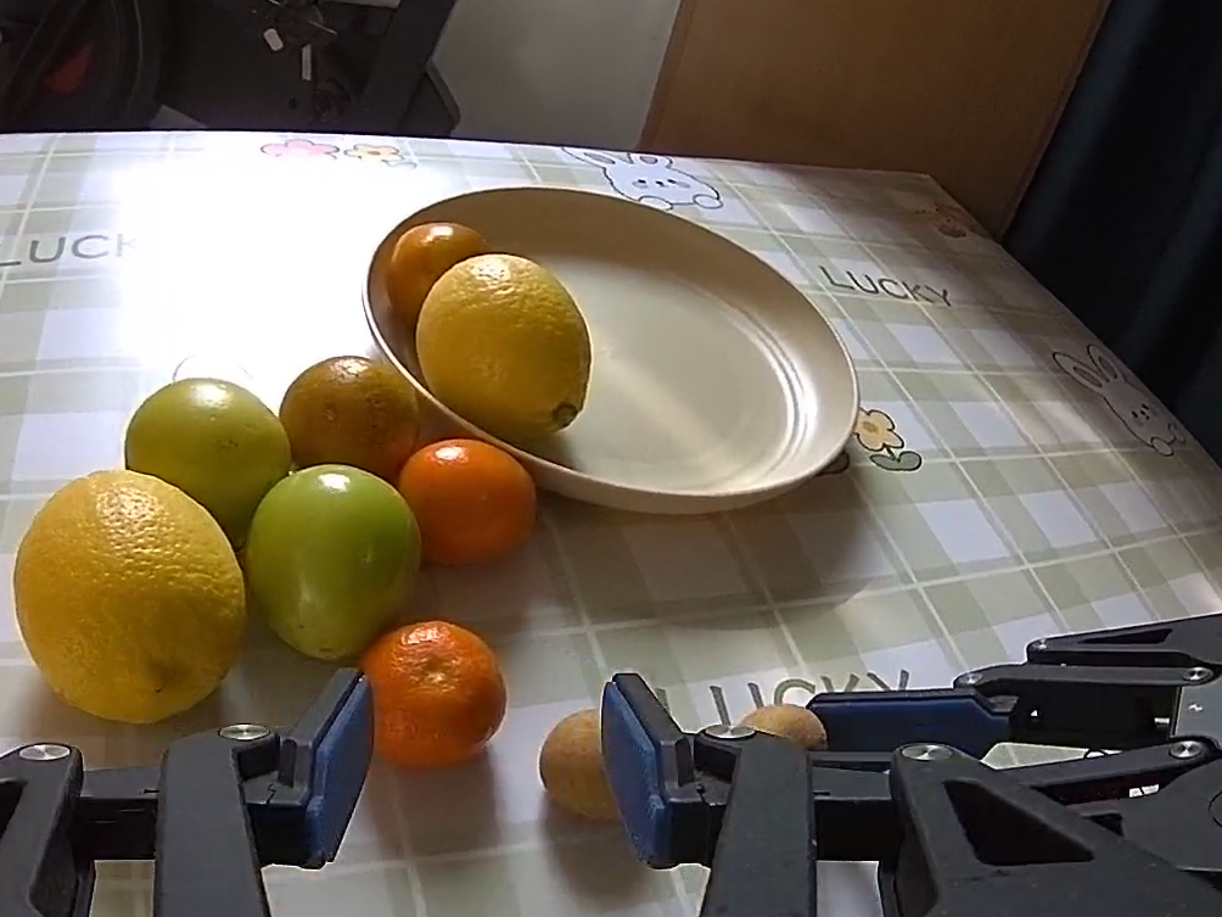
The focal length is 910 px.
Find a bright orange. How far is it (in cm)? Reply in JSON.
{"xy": [437, 678], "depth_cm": 20.3}
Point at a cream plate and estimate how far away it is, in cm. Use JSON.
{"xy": [721, 382], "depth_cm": 34.6}
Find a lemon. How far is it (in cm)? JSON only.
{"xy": [125, 575], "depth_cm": 18.2}
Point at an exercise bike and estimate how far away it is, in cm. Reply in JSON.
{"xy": [85, 35], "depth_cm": 99.8}
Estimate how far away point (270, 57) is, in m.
1.00
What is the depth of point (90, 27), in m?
0.99
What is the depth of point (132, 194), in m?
0.38
